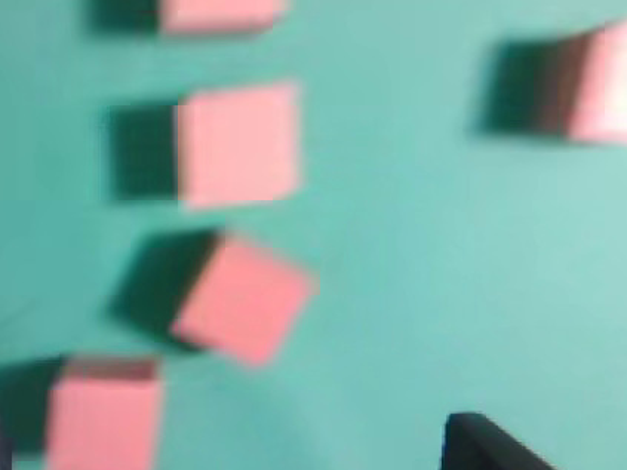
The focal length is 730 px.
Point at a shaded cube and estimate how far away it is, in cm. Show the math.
Pixel: (104, 411)
Edge pixels: (48, 417), (159, 421)
Apparent size = sqrt((159 - 48)**2 + (421 - 417)**2) = 111 px
Actual size ~ 3.3 cm
Depth = focal length * actual size / apparent size = 730 * 3.3 / 111 = 21.7 cm
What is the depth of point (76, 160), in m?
0.231
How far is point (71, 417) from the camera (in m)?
0.214
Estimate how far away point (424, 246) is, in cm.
24.7
